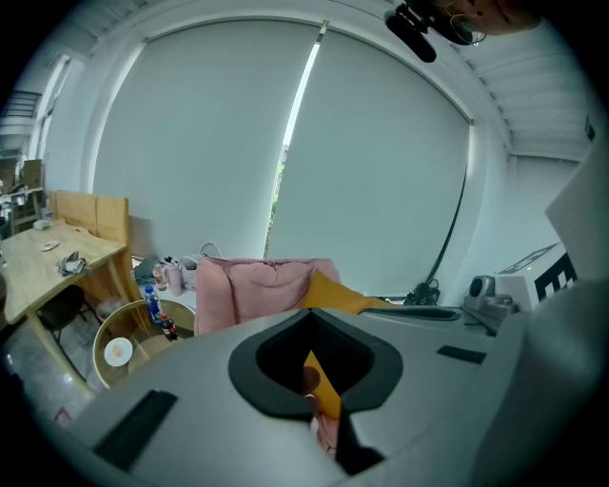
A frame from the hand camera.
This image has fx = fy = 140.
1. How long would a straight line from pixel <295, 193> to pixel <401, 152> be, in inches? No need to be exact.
33 in
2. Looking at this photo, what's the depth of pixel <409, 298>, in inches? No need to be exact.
49 in
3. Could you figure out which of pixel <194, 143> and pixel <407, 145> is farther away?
pixel <407, 145>
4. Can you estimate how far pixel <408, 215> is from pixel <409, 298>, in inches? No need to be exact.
34 in
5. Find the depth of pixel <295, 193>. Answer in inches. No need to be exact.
32 in
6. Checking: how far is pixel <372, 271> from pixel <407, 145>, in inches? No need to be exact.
41 in
